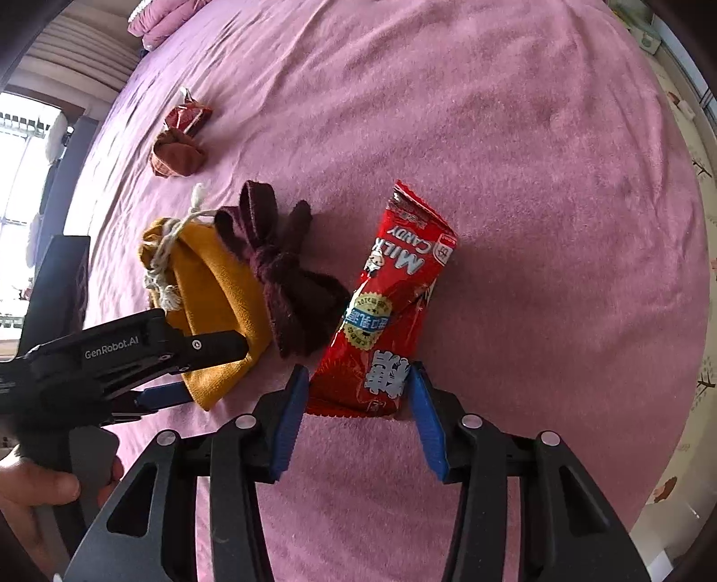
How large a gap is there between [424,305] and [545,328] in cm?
6.0

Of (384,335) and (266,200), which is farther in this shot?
(266,200)

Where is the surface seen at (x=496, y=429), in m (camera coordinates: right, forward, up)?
(0.042, 0.069, -0.039)

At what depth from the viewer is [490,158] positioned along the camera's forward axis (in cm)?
11.5

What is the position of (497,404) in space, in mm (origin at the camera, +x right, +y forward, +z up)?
(65, 109, -48)

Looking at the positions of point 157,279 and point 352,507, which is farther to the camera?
point 157,279

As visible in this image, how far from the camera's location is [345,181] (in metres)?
0.143

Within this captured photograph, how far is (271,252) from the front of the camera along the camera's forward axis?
12.7 centimetres

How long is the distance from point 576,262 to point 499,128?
0.080 metres

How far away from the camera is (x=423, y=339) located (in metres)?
0.124

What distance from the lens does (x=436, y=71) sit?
124mm

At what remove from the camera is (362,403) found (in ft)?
0.371

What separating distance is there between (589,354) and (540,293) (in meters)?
0.042

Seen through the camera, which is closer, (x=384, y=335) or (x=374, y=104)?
(x=384, y=335)

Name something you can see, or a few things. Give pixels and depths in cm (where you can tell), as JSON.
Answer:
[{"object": "bright window", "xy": [17, 188]}, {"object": "plush pink blanket", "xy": [448, 112], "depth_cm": 12.2}]

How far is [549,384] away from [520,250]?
64 millimetres

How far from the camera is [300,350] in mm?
130

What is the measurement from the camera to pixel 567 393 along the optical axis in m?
0.097
